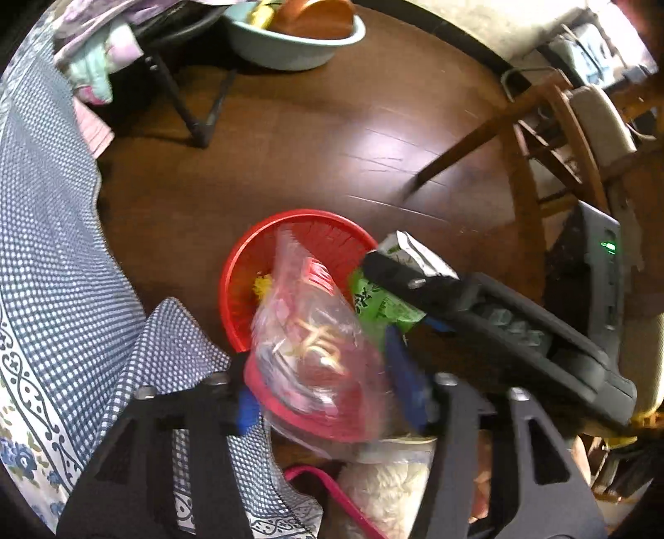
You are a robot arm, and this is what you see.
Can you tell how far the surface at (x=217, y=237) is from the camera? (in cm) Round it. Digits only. 43
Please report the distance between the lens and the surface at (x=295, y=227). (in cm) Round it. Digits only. 31
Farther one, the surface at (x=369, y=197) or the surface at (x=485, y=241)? surface at (x=485, y=241)
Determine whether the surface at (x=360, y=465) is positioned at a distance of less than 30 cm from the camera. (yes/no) No
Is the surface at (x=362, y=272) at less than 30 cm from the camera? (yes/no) Yes
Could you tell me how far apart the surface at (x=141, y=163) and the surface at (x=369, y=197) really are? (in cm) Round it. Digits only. 50
